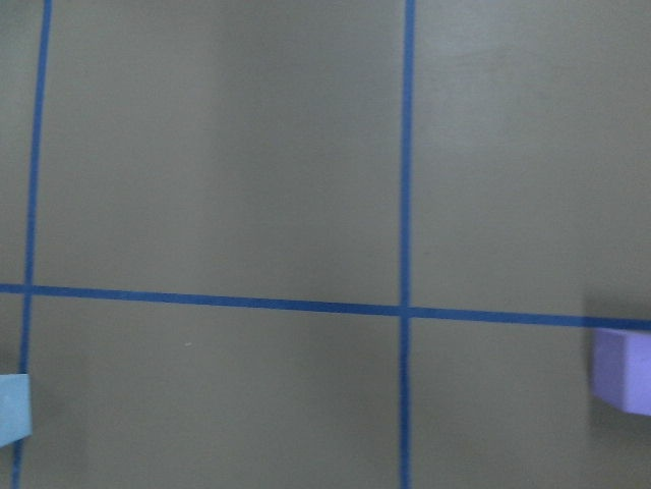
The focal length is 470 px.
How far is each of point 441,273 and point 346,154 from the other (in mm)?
149

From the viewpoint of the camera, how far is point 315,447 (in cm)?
44.8

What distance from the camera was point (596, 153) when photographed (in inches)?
17.31

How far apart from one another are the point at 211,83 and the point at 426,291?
1.008 ft

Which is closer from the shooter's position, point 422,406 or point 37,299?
point 422,406

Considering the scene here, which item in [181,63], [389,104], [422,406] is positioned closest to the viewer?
[422,406]

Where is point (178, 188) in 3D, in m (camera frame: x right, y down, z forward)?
(-0.152, -0.056, 0.486)

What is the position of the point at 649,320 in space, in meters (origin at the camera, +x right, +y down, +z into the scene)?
(0.292, 0.070, 0.421)

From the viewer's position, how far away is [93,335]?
48.4 cm

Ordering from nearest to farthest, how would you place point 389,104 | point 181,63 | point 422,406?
point 422,406 → point 389,104 → point 181,63

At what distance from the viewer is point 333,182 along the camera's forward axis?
1.532ft

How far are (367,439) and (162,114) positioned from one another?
388 millimetres

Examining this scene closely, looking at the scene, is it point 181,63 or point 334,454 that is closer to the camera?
point 334,454

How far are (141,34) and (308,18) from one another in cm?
18.2

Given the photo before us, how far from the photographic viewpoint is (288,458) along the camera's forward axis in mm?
450

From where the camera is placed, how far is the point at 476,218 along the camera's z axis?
1.468 ft

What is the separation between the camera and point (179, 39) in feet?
1.640

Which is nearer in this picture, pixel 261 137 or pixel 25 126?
pixel 261 137

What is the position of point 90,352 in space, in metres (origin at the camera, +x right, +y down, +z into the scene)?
(-0.243, 0.113, 0.483)

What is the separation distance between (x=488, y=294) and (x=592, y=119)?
193mm

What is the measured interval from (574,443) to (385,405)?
17.1 centimetres

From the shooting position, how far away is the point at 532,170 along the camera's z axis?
445mm

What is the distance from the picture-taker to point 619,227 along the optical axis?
432mm
